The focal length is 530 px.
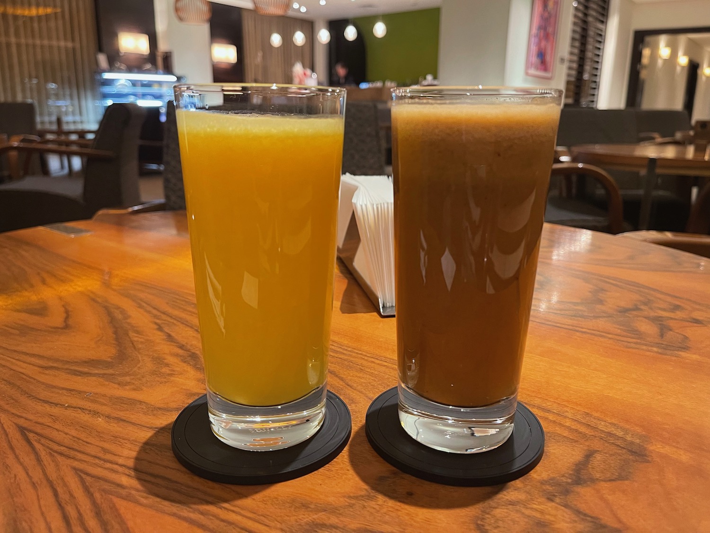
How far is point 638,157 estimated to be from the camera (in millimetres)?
1896

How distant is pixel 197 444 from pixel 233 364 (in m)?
0.06

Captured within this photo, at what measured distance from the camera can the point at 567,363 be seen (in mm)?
463

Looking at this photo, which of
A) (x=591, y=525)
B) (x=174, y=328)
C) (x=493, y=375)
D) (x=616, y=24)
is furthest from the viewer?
(x=616, y=24)

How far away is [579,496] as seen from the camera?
0.95 feet

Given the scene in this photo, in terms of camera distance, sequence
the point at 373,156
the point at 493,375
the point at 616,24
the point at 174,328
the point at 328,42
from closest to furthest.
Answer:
1. the point at 493,375
2. the point at 174,328
3. the point at 373,156
4. the point at 616,24
5. the point at 328,42

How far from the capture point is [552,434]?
0.35 metres

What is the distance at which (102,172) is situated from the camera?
7.97 ft

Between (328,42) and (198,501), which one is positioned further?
(328,42)

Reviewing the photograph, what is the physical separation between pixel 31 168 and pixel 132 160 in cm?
236

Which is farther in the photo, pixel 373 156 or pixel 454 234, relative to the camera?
pixel 373 156

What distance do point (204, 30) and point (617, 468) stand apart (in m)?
8.88

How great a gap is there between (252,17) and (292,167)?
10.1 meters

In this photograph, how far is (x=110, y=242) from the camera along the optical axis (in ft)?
2.86

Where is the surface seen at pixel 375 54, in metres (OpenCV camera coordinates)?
(0.41, -4.21, 10.53)

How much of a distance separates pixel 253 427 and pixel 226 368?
0.04m

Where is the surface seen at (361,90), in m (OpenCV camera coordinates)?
(0.09, -2.21, 6.62)

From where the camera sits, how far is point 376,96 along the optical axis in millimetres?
6457

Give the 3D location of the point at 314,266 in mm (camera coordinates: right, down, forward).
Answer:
(-25, 0, 326)

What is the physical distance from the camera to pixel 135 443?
0.34 meters

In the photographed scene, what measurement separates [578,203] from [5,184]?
9.06 ft

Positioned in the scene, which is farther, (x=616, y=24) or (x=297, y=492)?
(x=616, y=24)

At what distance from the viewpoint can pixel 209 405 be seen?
1.14 ft
